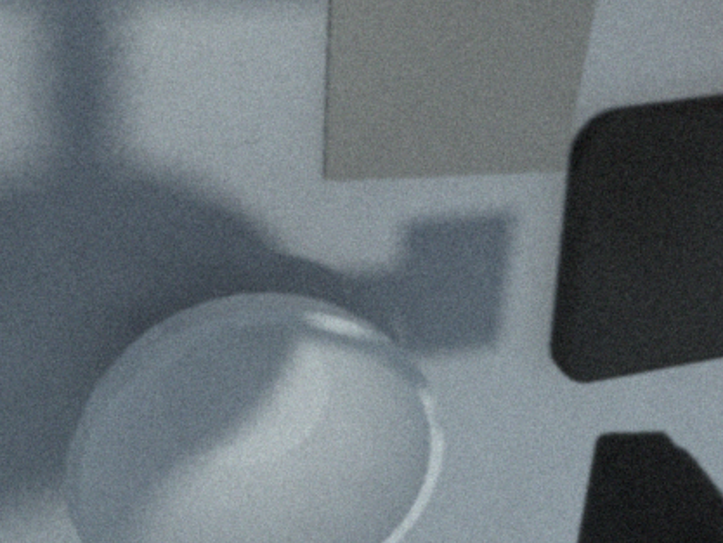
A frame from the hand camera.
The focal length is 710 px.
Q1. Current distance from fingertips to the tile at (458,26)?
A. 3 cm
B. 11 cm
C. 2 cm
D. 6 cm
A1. B

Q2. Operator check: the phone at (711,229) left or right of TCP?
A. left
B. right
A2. B

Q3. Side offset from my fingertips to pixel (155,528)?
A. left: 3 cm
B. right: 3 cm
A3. A

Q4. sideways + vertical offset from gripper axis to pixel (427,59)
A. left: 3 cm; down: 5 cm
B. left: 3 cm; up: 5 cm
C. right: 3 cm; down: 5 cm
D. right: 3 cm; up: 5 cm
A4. D

